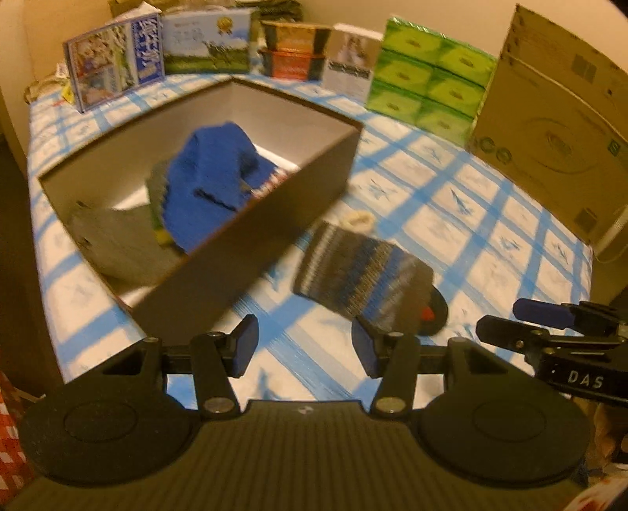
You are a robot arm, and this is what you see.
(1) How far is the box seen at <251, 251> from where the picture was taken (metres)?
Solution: Around 0.272 metres.
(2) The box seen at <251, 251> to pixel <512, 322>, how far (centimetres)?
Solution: Around 22.3 centimetres.
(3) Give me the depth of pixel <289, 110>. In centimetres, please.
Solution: Around 40.5 centimetres.
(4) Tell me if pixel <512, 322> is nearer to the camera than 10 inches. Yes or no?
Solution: Yes.
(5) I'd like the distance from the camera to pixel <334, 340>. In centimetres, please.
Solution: Around 29.2 centimetres.
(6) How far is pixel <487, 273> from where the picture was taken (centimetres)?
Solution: Around 37.1 centimetres.
